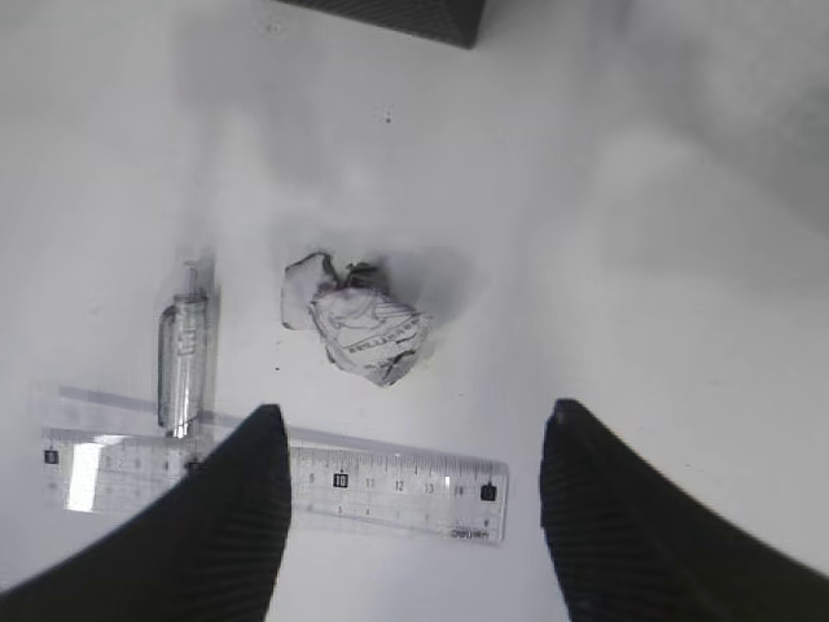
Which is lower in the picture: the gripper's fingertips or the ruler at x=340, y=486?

the ruler at x=340, y=486

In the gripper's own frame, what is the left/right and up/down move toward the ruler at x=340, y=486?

left by 0.9 in, down by 3.2 in

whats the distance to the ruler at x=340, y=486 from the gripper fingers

approximately 4.4 in

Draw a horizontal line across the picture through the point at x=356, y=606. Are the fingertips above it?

yes

